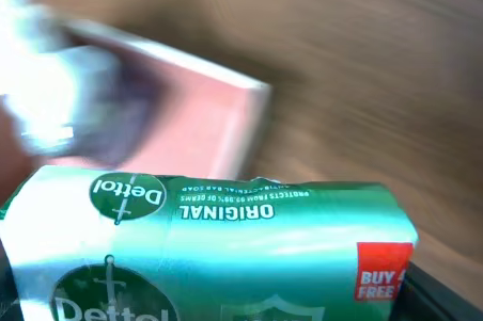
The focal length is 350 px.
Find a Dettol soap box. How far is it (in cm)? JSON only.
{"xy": [170, 255], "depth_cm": 6.6}
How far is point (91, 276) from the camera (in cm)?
6.7
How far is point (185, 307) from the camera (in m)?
0.068
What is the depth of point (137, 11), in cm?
34.8
